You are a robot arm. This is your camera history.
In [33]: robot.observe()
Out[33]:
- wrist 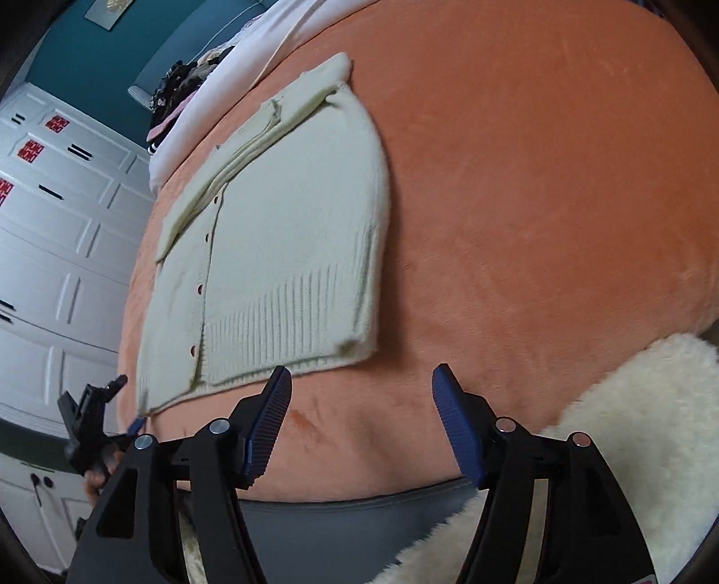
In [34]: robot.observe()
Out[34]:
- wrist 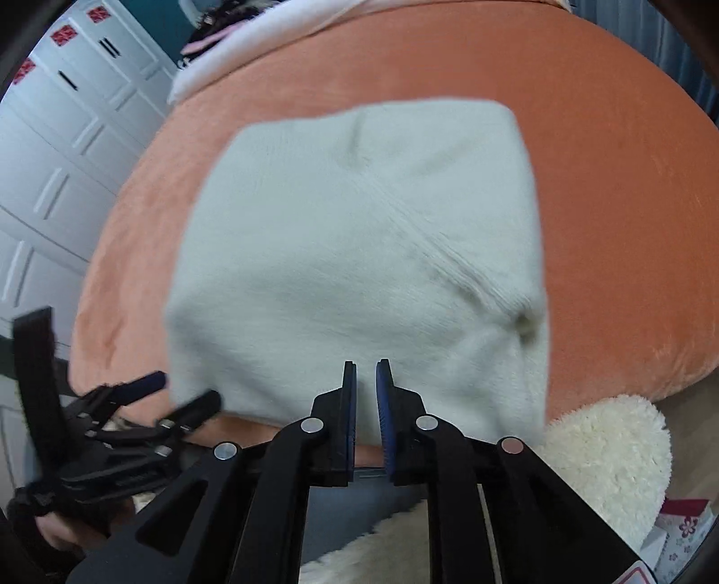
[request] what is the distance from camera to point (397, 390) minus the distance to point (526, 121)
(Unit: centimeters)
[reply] Around -10.2 centimeters.
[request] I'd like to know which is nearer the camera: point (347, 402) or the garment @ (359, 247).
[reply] Point (347, 402).
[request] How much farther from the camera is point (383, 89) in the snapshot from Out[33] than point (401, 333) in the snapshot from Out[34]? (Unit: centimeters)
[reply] 9.4 centimeters.
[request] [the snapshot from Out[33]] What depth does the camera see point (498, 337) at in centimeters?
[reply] Around 12.0 centimeters.
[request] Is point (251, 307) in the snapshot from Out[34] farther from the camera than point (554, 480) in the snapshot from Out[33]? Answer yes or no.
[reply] Yes.
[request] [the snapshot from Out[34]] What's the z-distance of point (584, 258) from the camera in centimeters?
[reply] Around 15.1 centimeters.
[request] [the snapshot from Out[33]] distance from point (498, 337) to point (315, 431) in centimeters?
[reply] Around 11.7 centimeters.
